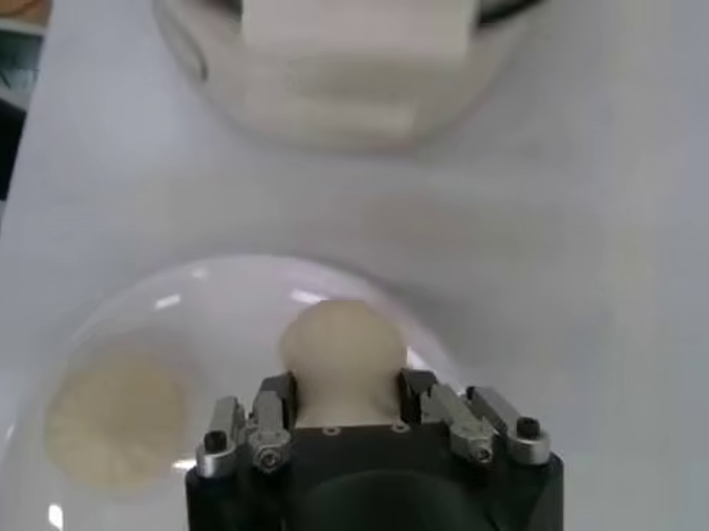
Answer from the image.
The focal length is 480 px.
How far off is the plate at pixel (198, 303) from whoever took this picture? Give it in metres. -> 0.312 metres
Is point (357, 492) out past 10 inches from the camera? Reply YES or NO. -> NO
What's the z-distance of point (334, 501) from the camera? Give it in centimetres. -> 12.6 centimetres
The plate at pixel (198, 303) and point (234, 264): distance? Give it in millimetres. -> 36 millimetres
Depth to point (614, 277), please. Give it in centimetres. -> 37.6 centimetres
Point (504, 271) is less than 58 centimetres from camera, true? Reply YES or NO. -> YES
